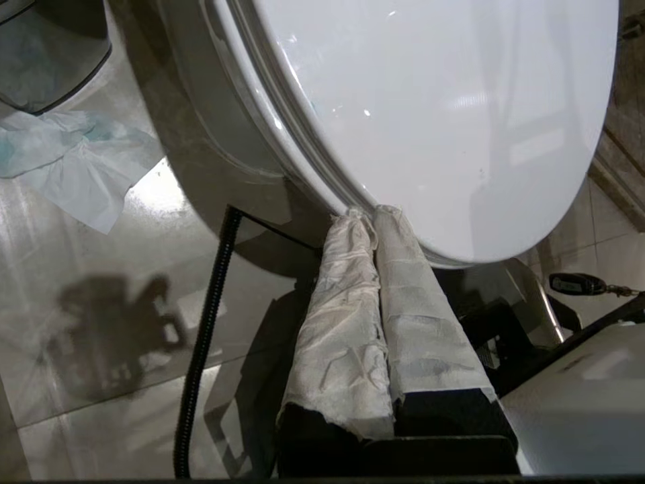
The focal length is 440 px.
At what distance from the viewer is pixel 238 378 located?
0.748 meters

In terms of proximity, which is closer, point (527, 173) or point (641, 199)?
point (527, 173)

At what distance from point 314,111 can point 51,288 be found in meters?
0.553

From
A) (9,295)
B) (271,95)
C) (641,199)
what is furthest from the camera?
(641,199)

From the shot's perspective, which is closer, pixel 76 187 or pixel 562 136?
pixel 562 136

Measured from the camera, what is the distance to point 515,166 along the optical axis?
14.07 inches

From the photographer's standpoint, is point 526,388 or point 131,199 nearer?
point 526,388

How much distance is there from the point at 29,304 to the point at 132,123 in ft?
1.017

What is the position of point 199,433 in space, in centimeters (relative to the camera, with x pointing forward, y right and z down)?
(72.7, -20.9, 32.3)

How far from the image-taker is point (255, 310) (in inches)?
29.62

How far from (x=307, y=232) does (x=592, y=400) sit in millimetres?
545

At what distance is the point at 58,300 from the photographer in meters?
0.646

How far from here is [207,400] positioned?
2.397 feet

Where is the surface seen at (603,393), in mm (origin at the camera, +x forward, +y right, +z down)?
(294, 194, 105)

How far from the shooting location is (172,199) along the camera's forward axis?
704mm

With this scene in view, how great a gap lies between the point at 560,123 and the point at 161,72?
0.594m

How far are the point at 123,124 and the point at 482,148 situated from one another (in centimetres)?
56.5

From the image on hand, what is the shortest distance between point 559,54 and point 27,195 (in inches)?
27.13

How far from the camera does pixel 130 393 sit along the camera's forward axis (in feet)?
2.247

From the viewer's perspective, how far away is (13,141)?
614mm

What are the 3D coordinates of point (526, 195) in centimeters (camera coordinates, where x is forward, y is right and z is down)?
(36.4, 17.1, -3.9)

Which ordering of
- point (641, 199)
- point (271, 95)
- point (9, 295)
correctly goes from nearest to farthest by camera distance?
point (271, 95) < point (9, 295) < point (641, 199)

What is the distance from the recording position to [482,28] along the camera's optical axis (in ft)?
1.094
